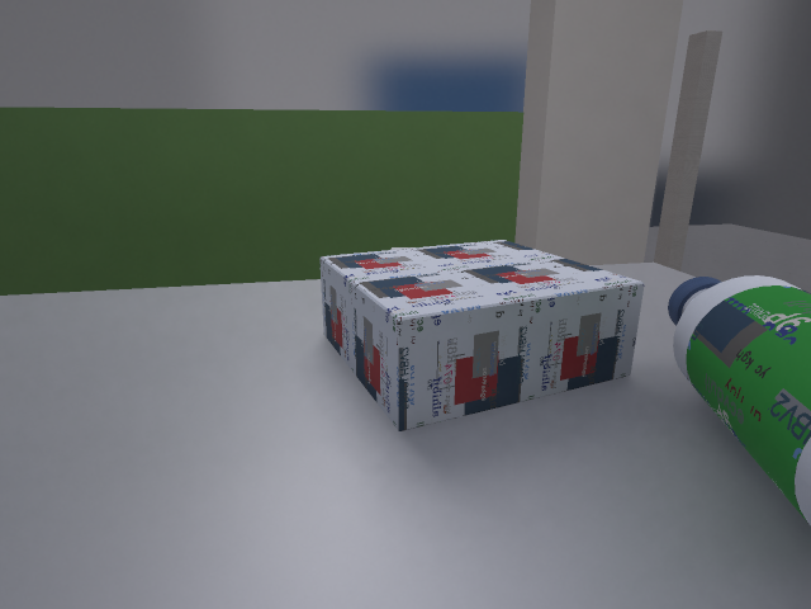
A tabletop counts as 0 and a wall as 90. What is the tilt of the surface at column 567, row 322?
90°
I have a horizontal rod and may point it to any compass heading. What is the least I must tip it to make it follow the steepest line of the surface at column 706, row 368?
90°
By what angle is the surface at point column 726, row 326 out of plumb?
35°
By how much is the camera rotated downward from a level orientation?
18°
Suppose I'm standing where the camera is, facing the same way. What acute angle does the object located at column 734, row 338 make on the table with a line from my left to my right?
81°
